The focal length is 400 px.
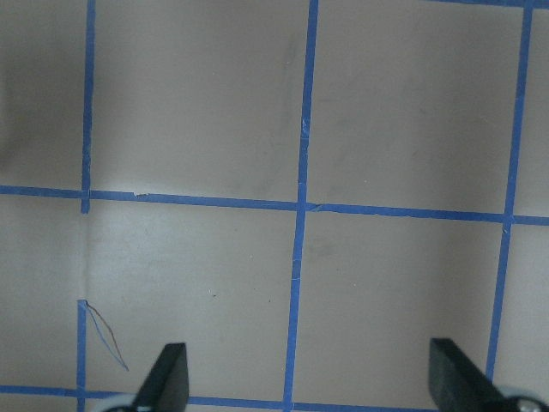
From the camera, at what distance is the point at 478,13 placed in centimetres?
43.9

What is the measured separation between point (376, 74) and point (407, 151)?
0.093 m

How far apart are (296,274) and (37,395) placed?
1.128 ft

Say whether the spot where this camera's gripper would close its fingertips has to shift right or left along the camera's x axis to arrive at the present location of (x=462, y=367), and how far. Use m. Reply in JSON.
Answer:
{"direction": "right", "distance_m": 0.045}

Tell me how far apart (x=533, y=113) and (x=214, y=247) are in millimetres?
393

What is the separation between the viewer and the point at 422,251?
0.462m

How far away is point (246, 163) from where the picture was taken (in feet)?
1.485

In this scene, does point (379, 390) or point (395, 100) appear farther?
point (379, 390)

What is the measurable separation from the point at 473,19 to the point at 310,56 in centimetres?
18.6

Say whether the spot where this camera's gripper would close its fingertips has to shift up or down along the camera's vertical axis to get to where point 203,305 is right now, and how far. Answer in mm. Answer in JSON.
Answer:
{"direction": "down", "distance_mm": 58}

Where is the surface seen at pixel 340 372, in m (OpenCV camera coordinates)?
(0.076, 0.198, 0.475)

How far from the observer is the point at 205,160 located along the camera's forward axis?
0.452 metres

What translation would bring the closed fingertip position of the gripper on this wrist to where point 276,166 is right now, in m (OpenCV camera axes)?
(-0.011, -0.102, 0.293)

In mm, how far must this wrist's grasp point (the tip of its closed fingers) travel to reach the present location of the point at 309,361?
339

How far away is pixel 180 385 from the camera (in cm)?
13.6

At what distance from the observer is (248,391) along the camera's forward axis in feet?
1.563

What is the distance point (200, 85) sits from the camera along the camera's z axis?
0.445 meters

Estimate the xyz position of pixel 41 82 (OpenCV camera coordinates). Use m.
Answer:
(-0.262, -0.138, 0.444)

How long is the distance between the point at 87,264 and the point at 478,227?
45.4 centimetres

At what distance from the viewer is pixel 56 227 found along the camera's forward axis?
1.502 ft

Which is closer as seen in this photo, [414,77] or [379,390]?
[414,77]

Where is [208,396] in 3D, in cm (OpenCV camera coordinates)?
(-8.1, 22.7, 47.7)

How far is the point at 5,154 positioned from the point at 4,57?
108 mm

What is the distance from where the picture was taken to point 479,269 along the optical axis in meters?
0.464
